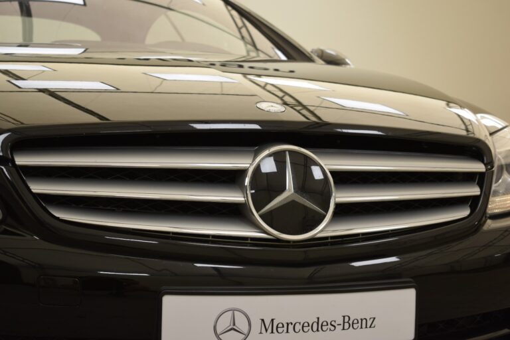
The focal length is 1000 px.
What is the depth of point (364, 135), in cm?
205.2
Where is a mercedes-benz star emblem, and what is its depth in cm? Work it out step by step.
Location: (289, 192)
Endpoints: (266, 149), (313, 236)
Apparent size = sqrt((313 - 266)^2 + (236 - 149)^2) = 99 px
Real size: about 19.1 cm
Depth = focal length * real size / apparent size = 1000 * 19.1 / 99 = 192.9 cm
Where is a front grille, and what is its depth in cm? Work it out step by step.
Location: (220, 192)
Endpoints: (27, 182), (479, 195)
Apparent size = sqrt((479 - 27)^2 + (195 - 182)^2) = 452 px
Real size: about 87.6 cm
Depth = focal length * real size / apparent size = 1000 * 87.6 / 452 = 193.8 cm
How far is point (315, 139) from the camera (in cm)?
204.6
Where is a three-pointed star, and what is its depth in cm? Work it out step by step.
Location: (289, 194)
Endpoints: (288, 151), (289, 202)
Apparent size = sqrt((289 - 288)^2 + (202 - 151)^2) = 51 px
Real size: about 9.6 cm
Depth = focal length * real size / apparent size = 1000 * 9.6 / 51 = 188.2 cm
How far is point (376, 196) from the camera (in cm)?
206.5
